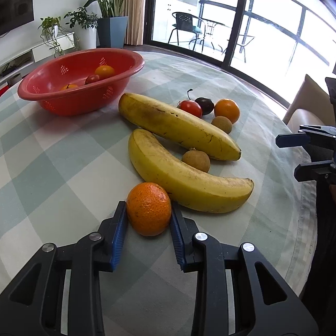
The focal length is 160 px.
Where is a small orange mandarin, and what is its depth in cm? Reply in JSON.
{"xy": [149, 208], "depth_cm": 10.1}
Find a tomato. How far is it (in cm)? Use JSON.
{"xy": [190, 108], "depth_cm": 20.0}
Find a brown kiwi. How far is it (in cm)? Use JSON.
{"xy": [195, 161], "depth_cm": 15.3}
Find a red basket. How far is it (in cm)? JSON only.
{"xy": [80, 77], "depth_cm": 28.0}
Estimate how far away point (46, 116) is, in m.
0.216
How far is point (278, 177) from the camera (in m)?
0.172
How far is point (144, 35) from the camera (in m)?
2.189
